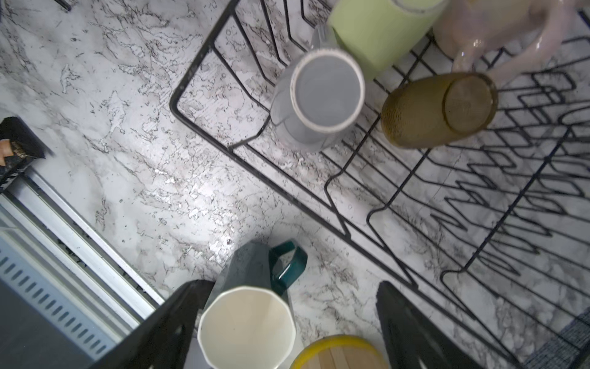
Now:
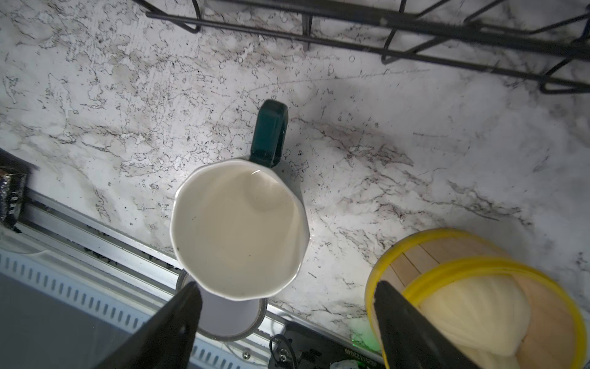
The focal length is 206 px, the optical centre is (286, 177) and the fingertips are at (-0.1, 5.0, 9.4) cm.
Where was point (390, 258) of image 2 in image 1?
[319, 348]
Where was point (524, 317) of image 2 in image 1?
out of view
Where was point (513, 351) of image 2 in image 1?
out of view
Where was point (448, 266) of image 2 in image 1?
out of view
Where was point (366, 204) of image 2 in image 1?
[319, 302]
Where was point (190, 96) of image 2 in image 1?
[229, 172]
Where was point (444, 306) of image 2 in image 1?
out of view
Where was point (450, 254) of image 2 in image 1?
[359, 365]
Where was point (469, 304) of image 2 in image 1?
out of view
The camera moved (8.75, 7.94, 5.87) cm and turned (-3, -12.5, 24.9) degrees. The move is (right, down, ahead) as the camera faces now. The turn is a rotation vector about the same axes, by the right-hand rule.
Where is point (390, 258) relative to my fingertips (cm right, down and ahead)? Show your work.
Same point in image 1: (319, 348)
Lens distortion: small, but non-square pixels can throw off triangulation
Depth by eye ≈ 22.4 cm
Right of the camera ≈ 11.3 cm
Down from the camera ≈ 8.3 cm
Offset = (right, down, depth) - fingertips = (11.3, 8.3, 22.4) - (-0.1, 5.0, 9.4) = (11.4, 3.3, 13.0) cm
Between the fingers? no
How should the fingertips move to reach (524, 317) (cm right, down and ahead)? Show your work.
Same point in image 1: out of view, so can't triangulate
Depth by eye ≈ 15.6 cm
Right of the camera ≈ 18.0 cm
Down from the camera ≈ 9.9 cm
Offset = (right, down, depth) - fingertips = (18.0, 9.9, 15.6) - (-0.1, 5.0, 9.4) = (18.1, 4.9, 6.2) cm
Between the fingers? no
